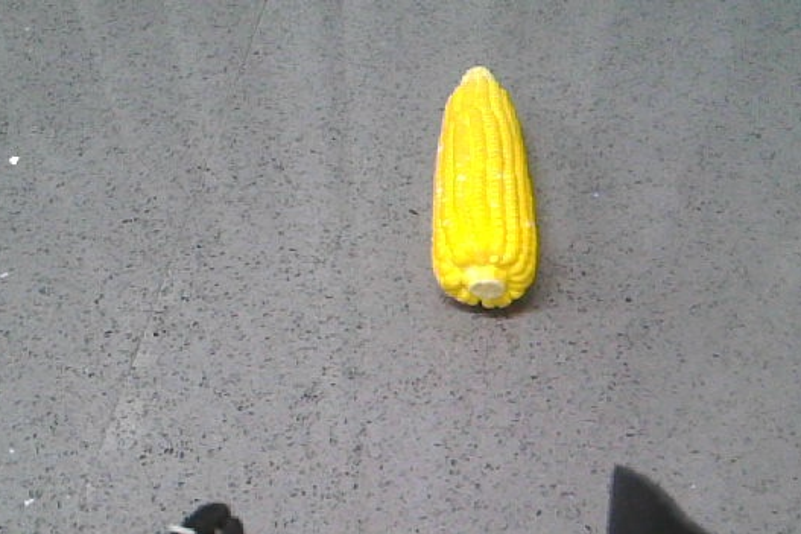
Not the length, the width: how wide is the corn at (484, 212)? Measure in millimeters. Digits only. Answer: 49
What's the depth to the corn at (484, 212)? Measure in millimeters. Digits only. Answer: 355
